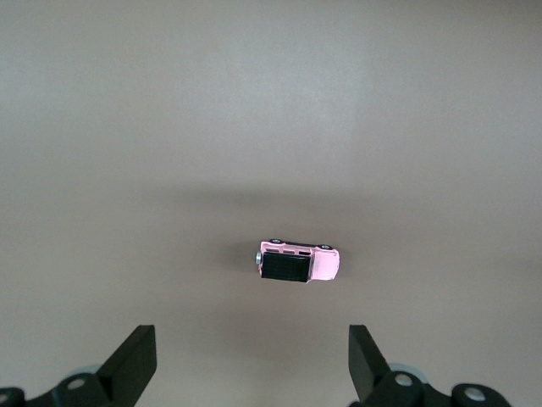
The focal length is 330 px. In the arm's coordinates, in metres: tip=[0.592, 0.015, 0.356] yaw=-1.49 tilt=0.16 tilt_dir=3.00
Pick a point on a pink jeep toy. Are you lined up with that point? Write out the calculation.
Pink jeep toy: at (281, 260)
Spot straight below the gripper: (275, 191)
Gap right in the image ≈ 0.010 m
Gap up in the image ≈ -0.094 m
Image right, in the arm's axes = (cos(yaw), sin(yaw)) = (cos(-1.49), sin(-1.49)) = (0.081, -0.997)
Image up, in the arm's axes = (-sin(yaw), cos(yaw)) = (0.997, 0.081)
Move = gap right × image right + gap up × image up = 0.010 × (0.081, -0.997) + (-0.094) × (0.997, 0.081) = (-0.093, -0.018) m
New position = tip + move = (0.592, 0.015) + (-0.093, -0.018) = (0.499, -0.003) m
Distance to move = √((-0.093)² + (-0.018)²) = 0.095 m
Lined up (within 0.02 m)? 0.095 ≥ 0.02, so no
